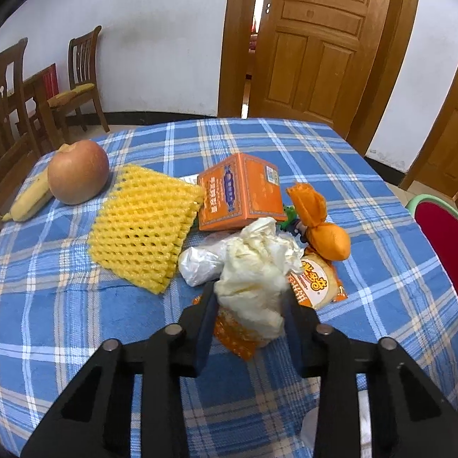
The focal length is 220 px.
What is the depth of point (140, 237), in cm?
13.5
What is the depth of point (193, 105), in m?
1.212
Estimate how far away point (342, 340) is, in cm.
6.9
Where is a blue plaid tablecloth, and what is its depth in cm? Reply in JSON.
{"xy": [78, 317], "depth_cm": 11.7}
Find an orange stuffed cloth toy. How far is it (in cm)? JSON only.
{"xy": [320, 220], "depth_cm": 14.9}
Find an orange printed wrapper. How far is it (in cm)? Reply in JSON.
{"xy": [316, 285], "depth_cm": 14.0}
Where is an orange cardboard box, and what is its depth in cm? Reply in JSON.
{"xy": [240, 192], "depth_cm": 13.1}
